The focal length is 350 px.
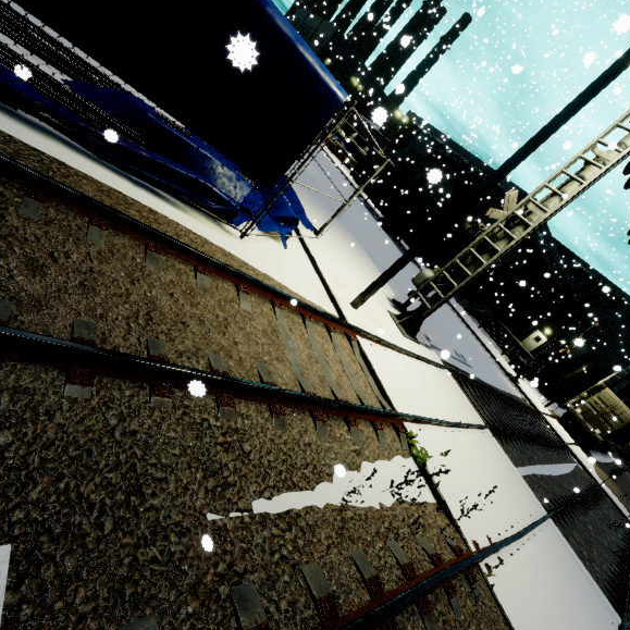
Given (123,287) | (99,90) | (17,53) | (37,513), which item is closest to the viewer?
(37,513)

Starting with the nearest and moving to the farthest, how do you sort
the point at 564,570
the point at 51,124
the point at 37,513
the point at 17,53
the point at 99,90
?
1. the point at 37,513
2. the point at 51,124
3. the point at 17,53
4. the point at 99,90
5. the point at 564,570

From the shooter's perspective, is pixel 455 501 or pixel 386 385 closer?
pixel 455 501

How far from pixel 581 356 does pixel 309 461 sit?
168 ft

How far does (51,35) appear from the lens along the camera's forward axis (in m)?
7.11

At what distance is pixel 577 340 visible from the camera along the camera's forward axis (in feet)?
24.1

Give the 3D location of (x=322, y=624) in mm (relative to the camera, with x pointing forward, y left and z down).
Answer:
(2722, -63, 2383)

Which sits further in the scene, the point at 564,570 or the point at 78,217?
the point at 564,570

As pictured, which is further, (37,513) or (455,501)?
(455,501)

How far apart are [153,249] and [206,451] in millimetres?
2567

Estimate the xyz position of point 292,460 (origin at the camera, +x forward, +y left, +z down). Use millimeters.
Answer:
(3818, 244, 1584)

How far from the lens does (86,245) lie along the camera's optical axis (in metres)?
3.67

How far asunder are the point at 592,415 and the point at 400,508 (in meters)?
28.6

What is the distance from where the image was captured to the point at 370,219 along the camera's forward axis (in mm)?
30186

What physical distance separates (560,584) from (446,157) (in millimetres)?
38214

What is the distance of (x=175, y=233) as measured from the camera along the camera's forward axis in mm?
5190

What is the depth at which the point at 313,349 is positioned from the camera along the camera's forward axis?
232 inches

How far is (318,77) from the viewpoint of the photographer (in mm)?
5186

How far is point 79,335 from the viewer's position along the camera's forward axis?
288cm

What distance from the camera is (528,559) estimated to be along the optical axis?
616 cm

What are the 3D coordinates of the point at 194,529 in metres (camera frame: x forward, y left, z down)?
(2.66, 0.91, 1.61)

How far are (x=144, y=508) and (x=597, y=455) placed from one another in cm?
4044

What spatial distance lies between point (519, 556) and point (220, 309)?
6.52 metres
